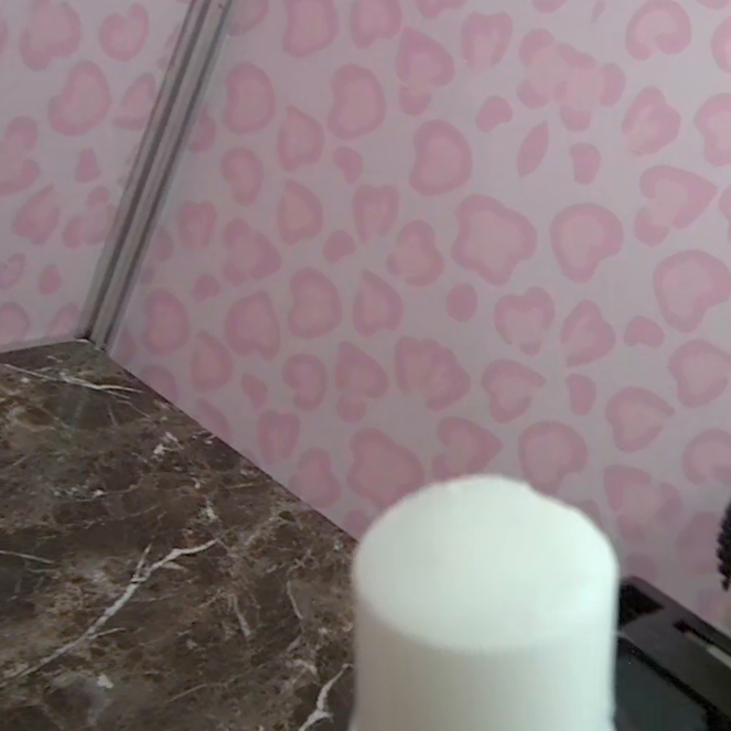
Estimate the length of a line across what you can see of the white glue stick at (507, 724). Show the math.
Actual size ≈ 2.2 cm
Edges: (352, 724), (613, 724)
Size in the image = 613 - 352 = 261 px
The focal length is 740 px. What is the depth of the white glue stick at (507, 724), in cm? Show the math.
Distance = focal length × actual size / size in the image = 740 × 2.2 / 261 = 6.2 cm
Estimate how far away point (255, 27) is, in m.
0.805
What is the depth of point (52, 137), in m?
0.714
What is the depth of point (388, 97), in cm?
76.9
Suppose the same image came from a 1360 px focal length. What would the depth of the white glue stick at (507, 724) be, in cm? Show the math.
Distance = focal length × actual size / size in the image = 1360 × 2.2 / 261 = 11.5 cm
